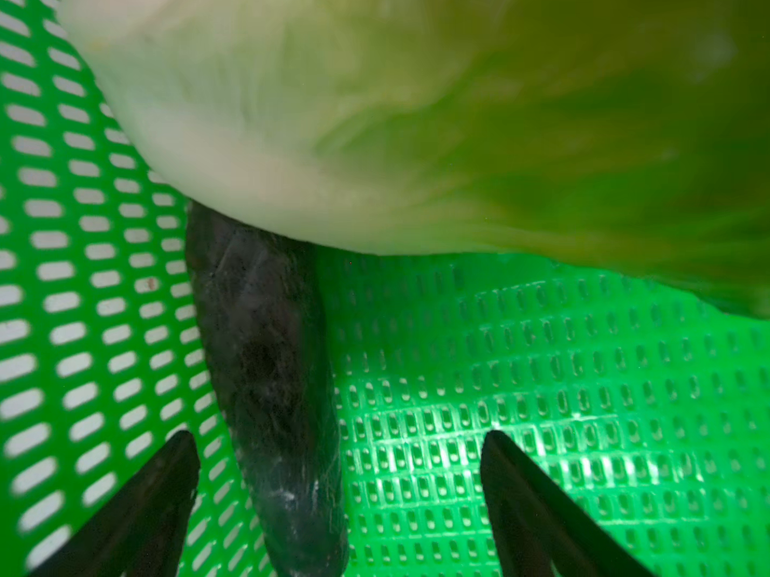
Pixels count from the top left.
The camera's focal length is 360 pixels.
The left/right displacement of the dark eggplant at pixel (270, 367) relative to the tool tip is 0.02 metres left.
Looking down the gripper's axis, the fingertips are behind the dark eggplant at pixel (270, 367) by 0.02 metres.
